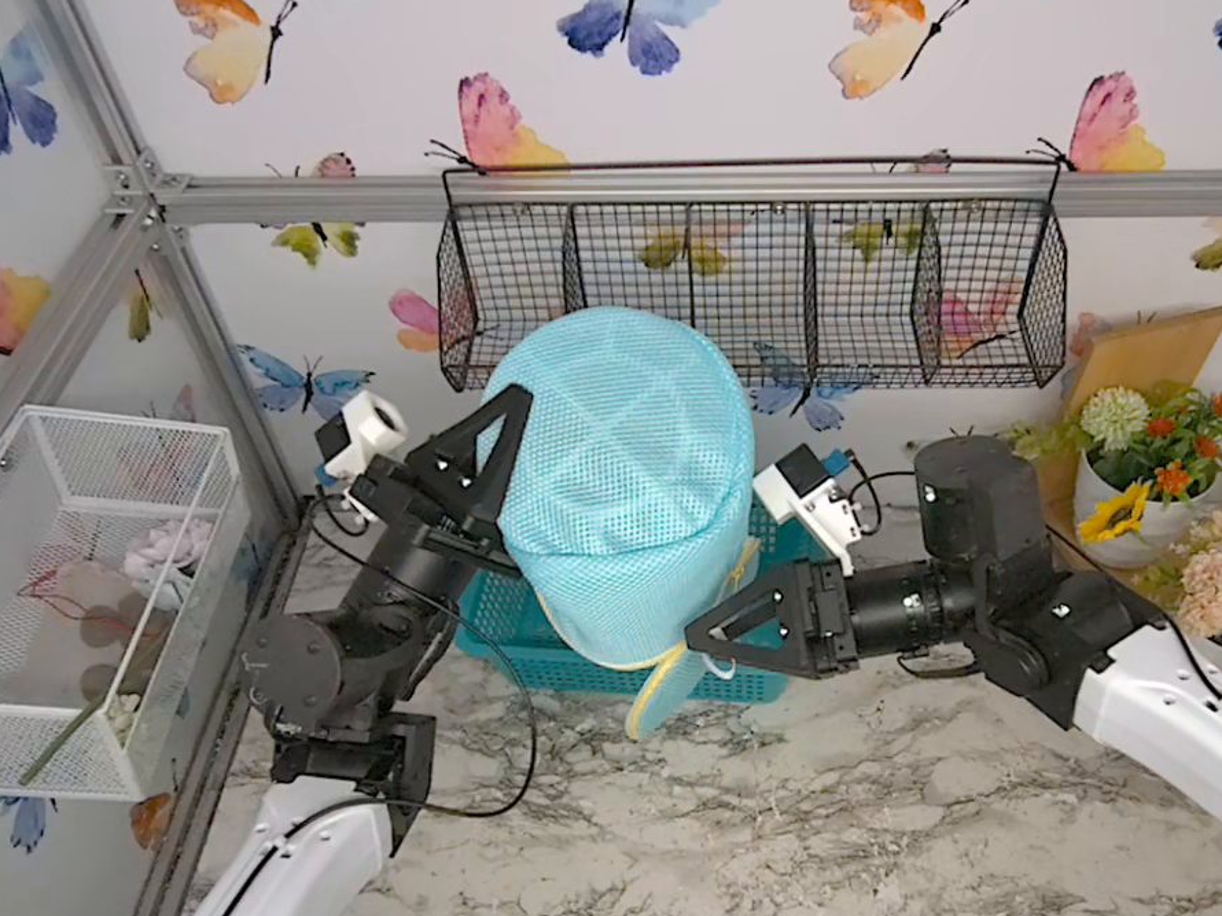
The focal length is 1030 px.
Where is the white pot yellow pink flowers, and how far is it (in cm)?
(1219, 573), 87.0 cm
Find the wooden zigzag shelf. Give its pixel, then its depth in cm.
(1169, 353), 99.9 cm
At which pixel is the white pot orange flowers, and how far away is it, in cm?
(1147, 460), 99.2 cm
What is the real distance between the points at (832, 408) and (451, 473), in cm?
64.2
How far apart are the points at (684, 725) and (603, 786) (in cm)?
10.3
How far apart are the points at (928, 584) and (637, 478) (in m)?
0.198
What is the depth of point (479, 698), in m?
1.064
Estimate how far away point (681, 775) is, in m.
1.006
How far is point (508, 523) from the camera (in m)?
0.590
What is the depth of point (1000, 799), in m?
0.991
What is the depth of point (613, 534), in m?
0.583
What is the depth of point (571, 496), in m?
0.584
